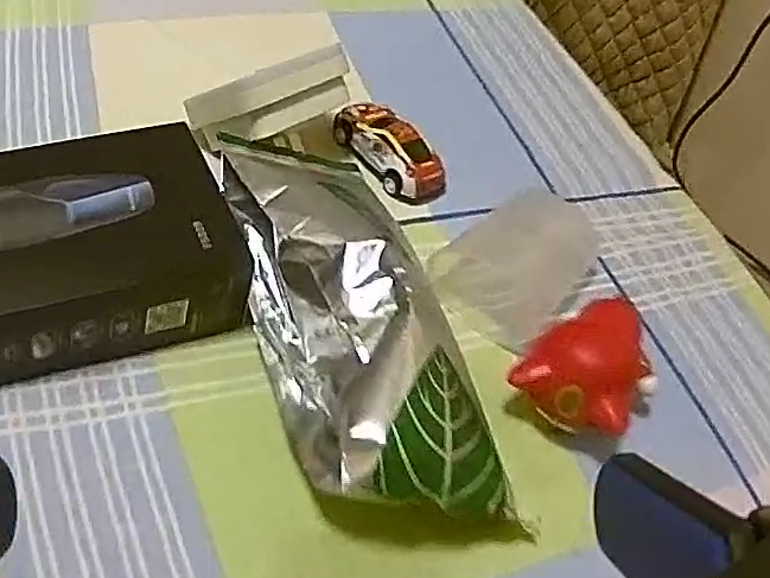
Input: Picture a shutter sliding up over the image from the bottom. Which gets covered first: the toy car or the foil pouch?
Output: the foil pouch
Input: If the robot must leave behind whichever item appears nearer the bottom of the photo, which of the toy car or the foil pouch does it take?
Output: the toy car
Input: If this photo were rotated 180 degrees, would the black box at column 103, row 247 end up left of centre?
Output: no
